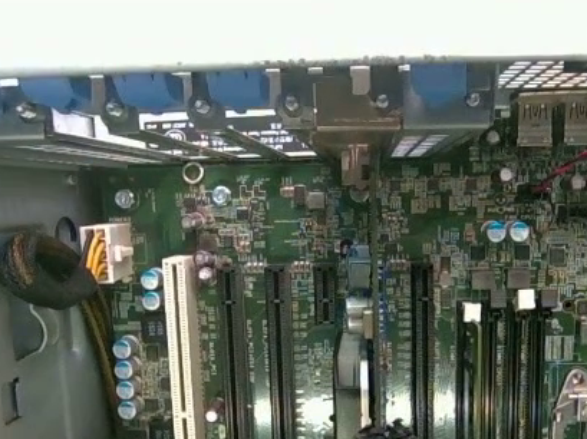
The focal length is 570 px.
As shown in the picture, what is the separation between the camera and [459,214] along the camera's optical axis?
23.2cm

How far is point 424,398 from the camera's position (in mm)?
235

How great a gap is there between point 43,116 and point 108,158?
6.8cm

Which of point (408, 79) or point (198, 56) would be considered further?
point (408, 79)

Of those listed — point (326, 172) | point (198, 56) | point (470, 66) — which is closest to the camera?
point (198, 56)

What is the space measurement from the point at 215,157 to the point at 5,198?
0.074 m

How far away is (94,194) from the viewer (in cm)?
25.2

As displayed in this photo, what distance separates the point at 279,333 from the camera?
0.244 metres

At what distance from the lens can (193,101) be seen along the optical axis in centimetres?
13.3

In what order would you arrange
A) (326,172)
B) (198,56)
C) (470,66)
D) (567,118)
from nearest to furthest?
(198,56) → (470,66) → (567,118) → (326,172)

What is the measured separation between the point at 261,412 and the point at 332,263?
2.89 inches

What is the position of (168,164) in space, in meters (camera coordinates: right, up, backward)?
(-0.051, 0.022, -0.244)

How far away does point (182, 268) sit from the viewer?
0.236 m

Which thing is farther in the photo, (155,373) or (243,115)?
(155,373)

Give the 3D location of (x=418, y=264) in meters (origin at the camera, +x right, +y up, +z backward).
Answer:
(0.052, -0.019, -0.232)

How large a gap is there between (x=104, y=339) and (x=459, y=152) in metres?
0.171

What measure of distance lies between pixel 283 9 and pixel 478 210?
164 mm

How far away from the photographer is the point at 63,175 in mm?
237

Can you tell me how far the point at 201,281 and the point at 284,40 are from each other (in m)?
0.168

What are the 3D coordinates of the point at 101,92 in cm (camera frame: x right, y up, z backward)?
(-4.3, 2.8, -13.5)

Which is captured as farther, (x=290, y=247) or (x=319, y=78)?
(x=290, y=247)

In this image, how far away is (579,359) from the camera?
22.7cm

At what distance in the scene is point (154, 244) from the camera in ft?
0.819
